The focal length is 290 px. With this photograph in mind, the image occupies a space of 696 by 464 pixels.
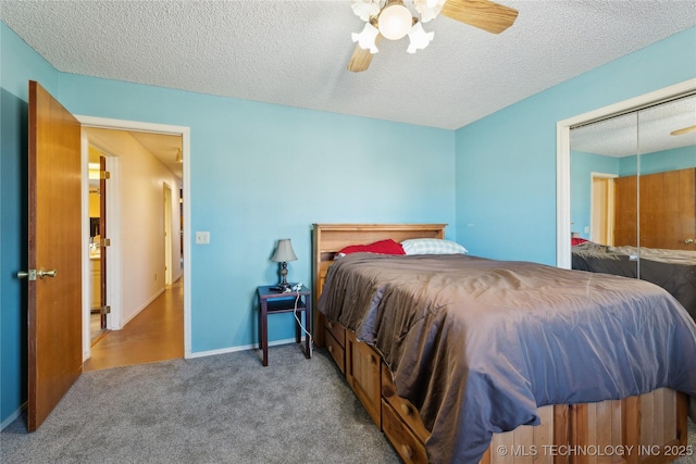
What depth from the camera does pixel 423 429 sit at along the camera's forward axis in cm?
121

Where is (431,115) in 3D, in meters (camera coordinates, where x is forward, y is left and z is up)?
(3.12, -0.91, 1.27)

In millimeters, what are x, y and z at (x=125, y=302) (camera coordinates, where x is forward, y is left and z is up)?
(3443, 2684, -853)

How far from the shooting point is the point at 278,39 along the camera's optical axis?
1.86 m

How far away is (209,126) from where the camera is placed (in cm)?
262

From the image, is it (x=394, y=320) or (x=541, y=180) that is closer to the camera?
(x=394, y=320)

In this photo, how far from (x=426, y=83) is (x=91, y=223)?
509 cm

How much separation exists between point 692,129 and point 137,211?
5445 millimetres

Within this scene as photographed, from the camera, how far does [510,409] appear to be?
0.91 meters

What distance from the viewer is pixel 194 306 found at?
8.50 feet

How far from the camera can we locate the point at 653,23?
1700 millimetres

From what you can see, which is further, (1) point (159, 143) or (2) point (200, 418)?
(1) point (159, 143)

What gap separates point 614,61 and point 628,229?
1.23 metres

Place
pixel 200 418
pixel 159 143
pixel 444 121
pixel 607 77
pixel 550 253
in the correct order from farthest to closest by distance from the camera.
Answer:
pixel 159 143
pixel 444 121
pixel 550 253
pixel 607 77
pixel 200 418

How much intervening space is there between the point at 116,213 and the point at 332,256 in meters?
2.52

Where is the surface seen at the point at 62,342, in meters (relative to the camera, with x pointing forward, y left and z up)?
(1.92, 1.92, -0.75)

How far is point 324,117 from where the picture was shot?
9.81ft

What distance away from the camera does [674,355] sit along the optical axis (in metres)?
1.30

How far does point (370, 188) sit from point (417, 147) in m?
0.81

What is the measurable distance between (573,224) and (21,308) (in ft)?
13.2

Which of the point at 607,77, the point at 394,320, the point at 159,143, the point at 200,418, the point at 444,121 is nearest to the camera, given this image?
the point at 394,320

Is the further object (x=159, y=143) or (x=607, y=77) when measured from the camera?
(x=159, y=143)

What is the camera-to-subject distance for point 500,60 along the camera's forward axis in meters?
2.08
